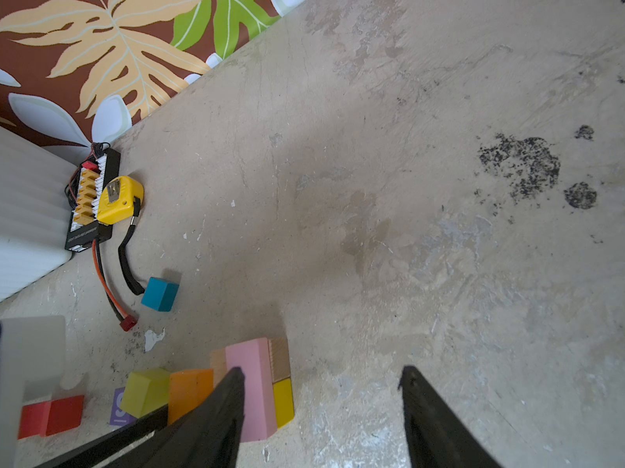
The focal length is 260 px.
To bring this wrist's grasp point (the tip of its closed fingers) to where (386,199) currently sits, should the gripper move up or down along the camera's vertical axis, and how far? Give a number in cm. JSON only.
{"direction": "up", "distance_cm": 7.9}

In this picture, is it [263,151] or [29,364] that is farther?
[263,151]

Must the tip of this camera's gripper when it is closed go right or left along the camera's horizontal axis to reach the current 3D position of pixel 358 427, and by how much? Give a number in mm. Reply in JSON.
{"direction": "right", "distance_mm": 33}

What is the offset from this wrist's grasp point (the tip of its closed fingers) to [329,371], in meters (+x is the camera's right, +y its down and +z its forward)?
(0.012, 0.055, 0.120)

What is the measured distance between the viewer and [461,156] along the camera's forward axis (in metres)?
0.222

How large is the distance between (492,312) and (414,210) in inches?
3.60

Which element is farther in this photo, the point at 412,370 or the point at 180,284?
the point at 180,284

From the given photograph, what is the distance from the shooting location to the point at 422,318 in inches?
7.86

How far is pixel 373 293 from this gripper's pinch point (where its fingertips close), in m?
0.133

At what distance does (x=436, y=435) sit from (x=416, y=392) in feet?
0.046

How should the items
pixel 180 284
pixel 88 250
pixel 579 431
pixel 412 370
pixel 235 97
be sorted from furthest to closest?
pixel 88 250 → pixel 235 97 → pixel 180 284 → pixel 579 431 → pixel 412 370

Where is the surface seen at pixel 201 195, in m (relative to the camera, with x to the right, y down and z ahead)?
(-0.136, -0.044, 0.329)

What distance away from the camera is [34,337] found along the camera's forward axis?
0.106 m

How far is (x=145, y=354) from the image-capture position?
0.293 meters

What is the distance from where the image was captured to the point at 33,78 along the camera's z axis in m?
0.379

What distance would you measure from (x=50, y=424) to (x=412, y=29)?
540 millimetres

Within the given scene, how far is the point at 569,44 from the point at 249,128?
317 mm

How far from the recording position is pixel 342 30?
0.318 meters

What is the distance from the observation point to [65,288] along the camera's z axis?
1.251 feet

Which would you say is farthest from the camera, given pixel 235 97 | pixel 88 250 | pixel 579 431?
pixel 88 250

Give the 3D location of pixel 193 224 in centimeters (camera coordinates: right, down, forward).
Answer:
(-14.1, -1.1, 32.1)

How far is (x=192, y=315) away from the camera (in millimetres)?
284

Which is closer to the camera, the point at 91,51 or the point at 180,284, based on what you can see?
the point at 180,284

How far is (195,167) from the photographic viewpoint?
0.348 meters

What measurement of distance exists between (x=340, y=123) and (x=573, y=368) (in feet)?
0.854

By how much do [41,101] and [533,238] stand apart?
24.87 inches

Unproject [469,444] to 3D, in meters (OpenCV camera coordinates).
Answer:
(0.037, 0.046, 0.061)
